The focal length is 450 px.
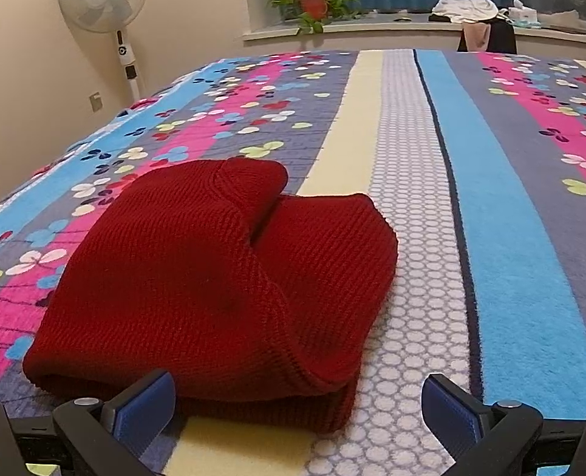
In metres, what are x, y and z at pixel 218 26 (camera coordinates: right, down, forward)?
(-0.369, -1.053, 2.069)

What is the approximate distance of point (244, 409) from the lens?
29.3 centimetres

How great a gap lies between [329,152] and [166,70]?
1.797 m

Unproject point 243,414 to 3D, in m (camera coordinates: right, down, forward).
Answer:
(-0.034, 0.120, 0.294)

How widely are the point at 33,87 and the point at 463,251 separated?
6.416 ft

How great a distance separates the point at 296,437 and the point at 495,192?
16.66 inches

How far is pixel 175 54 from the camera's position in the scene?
2.152 m

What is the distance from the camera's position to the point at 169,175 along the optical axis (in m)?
0.461

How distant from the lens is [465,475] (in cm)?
6.2

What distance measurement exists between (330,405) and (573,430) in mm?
214

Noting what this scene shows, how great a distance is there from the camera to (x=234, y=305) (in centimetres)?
28.9

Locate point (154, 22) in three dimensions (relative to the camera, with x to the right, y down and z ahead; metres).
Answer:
(-0.700, -1.106, 2.061)

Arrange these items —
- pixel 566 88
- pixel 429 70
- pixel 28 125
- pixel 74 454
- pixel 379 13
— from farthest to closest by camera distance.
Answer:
pixel 379 13, pixel 28 125, pixel 429 70, pixel 566 88, pixel 74 454

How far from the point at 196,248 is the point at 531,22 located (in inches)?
85.19

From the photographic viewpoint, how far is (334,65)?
134.5 cm

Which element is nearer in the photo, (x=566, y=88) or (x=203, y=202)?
(x=203, y=202)

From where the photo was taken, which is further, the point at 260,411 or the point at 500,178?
the point at 500,178

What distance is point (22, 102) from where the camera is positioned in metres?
1.649

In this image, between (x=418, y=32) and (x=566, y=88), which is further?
(x=418, y=32)

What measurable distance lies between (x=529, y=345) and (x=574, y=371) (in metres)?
0.045

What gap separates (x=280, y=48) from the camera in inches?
82.52

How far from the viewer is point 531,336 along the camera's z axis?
0.331m

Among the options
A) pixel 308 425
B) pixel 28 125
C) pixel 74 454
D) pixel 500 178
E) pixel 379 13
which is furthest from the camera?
pixel 379 13
